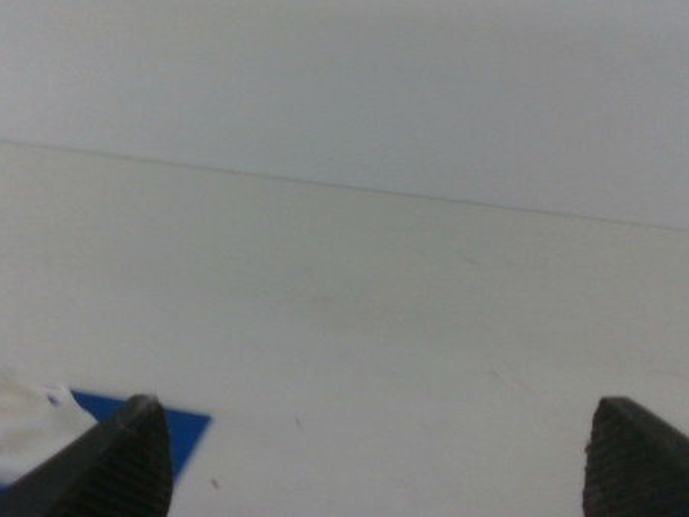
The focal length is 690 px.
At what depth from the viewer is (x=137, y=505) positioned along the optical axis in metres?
0.100

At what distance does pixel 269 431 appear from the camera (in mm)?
400

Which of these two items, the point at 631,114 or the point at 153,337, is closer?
the point at 153,337

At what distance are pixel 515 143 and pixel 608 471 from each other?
1.699ft

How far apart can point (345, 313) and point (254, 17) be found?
0.894 ft

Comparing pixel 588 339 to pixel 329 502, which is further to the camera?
pixel 588 339

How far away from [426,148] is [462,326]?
0.199 metres

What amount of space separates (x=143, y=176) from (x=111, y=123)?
0.065 meters

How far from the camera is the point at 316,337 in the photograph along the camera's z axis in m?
0.471

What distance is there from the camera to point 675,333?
488 mm

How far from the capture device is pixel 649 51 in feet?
1.769

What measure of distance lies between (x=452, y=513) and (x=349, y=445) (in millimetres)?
68

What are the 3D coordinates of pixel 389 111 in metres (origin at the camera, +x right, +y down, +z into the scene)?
(0.040, -0.129, 0.610)

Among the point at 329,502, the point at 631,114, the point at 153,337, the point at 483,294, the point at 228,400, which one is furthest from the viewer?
the point at 631,114

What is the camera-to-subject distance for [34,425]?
34.7 cm

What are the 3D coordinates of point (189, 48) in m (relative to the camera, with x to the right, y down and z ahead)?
(-0.137, -0.186, 0.616)

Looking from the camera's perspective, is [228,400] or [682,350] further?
[682,350]

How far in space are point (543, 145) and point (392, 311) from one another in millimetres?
213

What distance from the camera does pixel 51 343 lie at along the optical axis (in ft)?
1.500

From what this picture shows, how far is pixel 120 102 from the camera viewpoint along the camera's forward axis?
0.659 metres

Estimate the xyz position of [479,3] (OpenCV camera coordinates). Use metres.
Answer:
(0.105, -0.199, 0.548)

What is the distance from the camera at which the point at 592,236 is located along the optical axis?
594 millimetres

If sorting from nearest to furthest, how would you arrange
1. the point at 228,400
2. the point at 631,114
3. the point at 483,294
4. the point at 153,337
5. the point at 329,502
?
the point at 329,502
the point at 228,400
the point at 153,337
the point at 483,294
the point at 631,114
